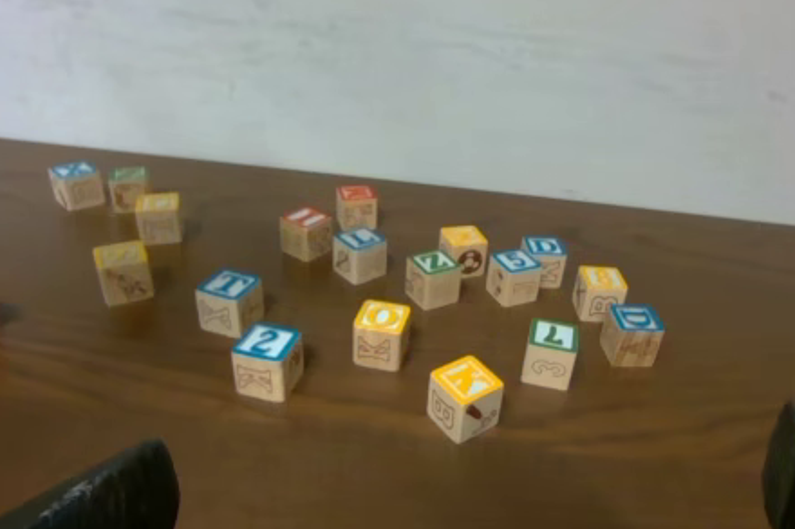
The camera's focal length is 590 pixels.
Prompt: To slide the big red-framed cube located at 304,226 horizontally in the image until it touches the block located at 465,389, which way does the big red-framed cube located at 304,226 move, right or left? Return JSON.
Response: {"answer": "right"}

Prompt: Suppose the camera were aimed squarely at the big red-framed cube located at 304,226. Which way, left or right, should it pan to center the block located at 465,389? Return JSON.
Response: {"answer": "right"}

